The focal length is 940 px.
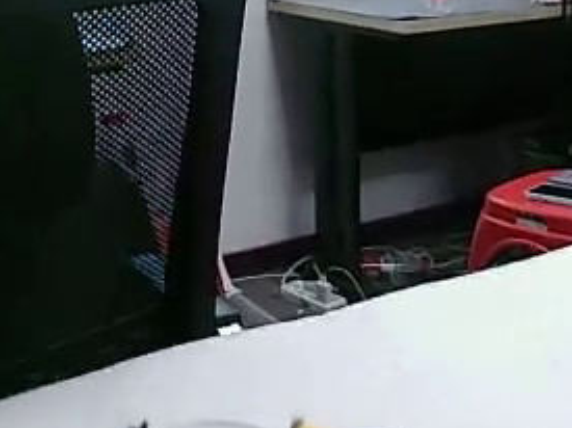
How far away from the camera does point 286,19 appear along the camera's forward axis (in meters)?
2.368

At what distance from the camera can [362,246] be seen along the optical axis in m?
2.490

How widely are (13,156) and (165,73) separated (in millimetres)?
106

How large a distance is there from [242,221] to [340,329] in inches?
77.64

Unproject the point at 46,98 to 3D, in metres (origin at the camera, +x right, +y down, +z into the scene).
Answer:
(-0.139, -0.067, 0.546)

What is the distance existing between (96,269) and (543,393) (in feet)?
1.096

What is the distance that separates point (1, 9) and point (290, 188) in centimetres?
201.3

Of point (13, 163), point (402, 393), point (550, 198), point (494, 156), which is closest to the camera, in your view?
point (402, 393)

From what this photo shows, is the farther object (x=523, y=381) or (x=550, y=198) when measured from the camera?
(x=550, y=198)

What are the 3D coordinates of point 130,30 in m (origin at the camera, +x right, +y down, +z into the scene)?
(-0.091, -0.107, 0.549)

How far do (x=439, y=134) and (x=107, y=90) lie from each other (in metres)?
1.981

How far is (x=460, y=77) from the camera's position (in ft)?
8.034

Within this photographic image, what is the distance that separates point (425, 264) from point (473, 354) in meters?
1.940

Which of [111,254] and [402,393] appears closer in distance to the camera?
[402,393]

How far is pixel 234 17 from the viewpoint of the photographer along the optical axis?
582mm

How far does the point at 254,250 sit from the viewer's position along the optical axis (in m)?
2.486

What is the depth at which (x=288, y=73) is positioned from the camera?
2412 millimetres

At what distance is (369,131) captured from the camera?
7.798ft

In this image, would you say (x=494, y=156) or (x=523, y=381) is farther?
(x=494, y=156)

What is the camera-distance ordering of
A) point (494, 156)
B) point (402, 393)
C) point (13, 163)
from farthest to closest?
point (494, 156) → point (13, 163) → point (402, 393)

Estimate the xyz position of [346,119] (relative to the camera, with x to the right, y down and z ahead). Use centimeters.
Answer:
(14.5, -22.8, 228.4)

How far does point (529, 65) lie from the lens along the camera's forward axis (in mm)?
2527

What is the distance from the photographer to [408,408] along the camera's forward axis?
0.414m
